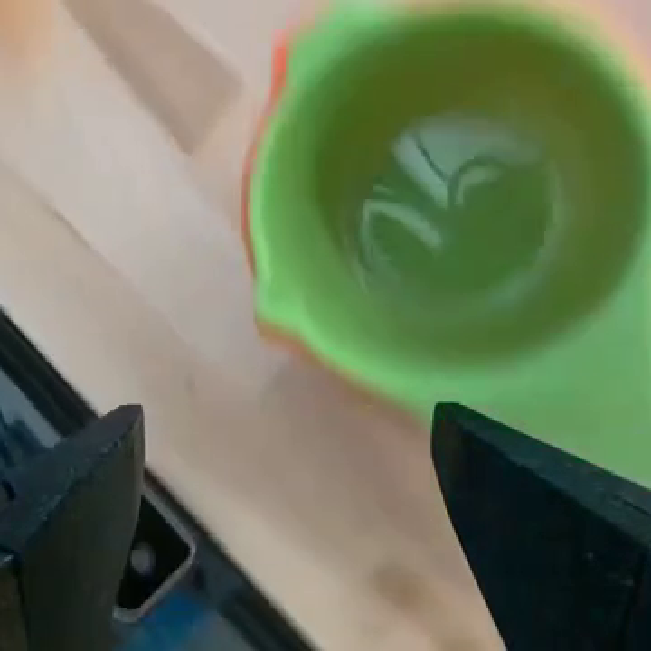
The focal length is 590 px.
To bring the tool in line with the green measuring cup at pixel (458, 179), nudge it right.
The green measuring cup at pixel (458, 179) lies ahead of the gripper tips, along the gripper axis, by 63mm.
